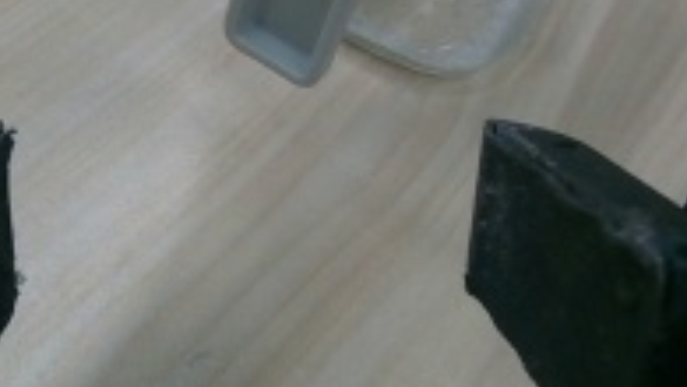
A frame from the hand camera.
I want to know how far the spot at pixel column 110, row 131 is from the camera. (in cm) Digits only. 15.8
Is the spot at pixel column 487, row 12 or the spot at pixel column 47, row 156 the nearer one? spot at pixel column 47, row 156
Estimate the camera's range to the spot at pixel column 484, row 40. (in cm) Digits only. 18.3
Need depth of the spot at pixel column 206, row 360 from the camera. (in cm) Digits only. 13.9
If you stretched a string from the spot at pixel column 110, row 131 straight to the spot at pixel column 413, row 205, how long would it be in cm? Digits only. 6.6
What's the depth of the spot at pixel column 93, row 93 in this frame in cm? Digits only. 16.2
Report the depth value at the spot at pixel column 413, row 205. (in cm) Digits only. 17.0
